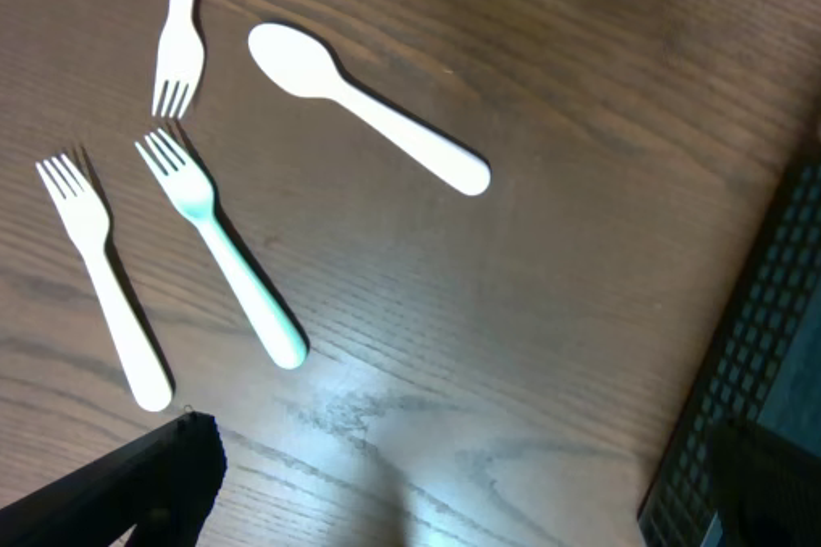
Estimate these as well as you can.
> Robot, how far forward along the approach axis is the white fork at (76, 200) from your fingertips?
22.4 cm or so.
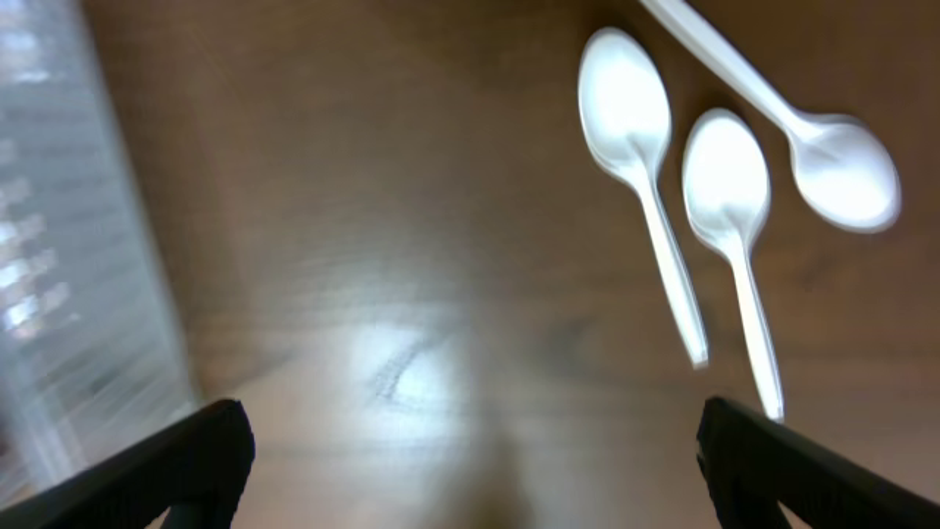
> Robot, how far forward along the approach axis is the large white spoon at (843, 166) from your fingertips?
14.4 cm or so.
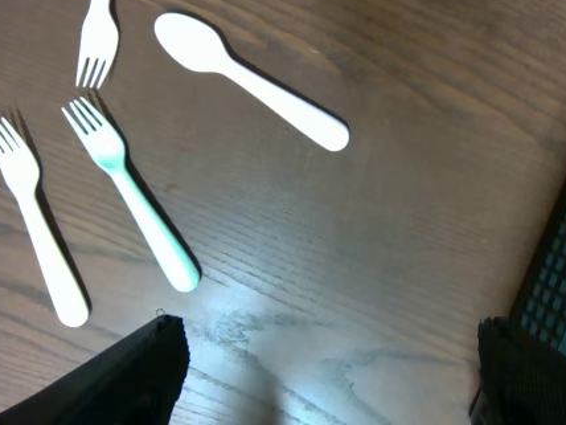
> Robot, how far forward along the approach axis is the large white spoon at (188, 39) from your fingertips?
25.7 cm or so.
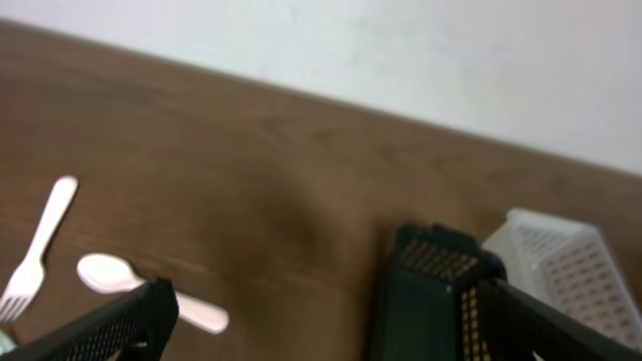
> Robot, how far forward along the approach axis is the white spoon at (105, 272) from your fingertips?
18.5 cm or so.
